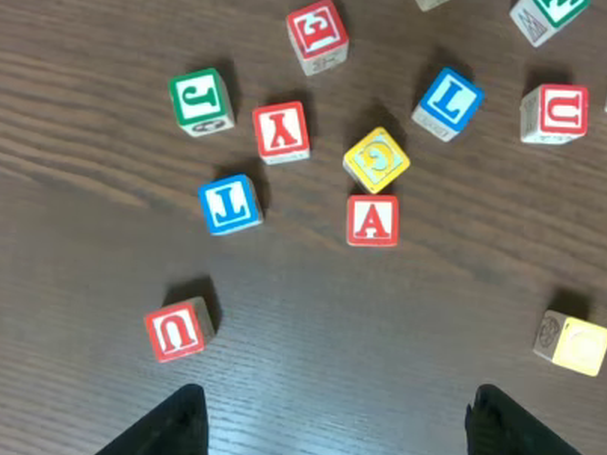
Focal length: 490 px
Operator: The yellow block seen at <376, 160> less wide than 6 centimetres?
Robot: Yes.
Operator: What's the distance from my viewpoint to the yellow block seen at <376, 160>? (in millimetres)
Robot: Approx. 297 millimetres.
